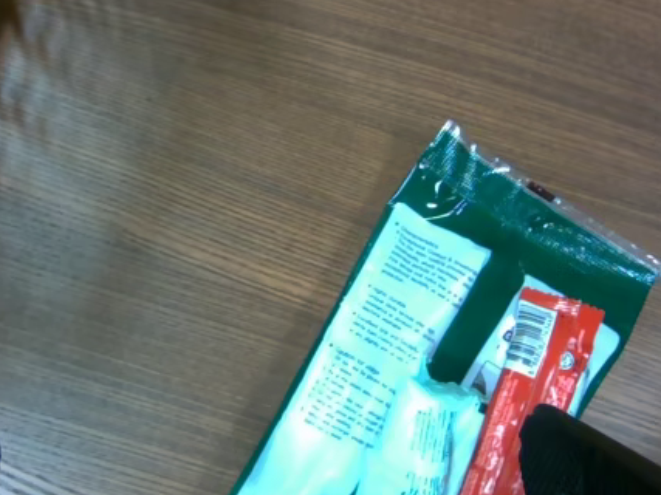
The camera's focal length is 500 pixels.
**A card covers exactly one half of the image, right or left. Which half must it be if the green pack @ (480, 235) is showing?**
left

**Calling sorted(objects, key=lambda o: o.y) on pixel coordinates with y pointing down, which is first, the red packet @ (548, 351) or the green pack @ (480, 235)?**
the green pack

